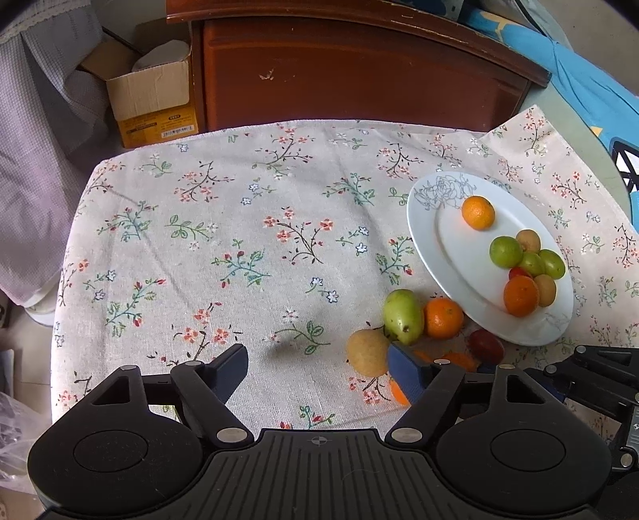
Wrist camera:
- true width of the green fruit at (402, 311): 25 millimeters
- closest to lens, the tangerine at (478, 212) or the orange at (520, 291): the orange
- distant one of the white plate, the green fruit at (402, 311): the white plate
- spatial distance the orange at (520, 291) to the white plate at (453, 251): 67 millimeters
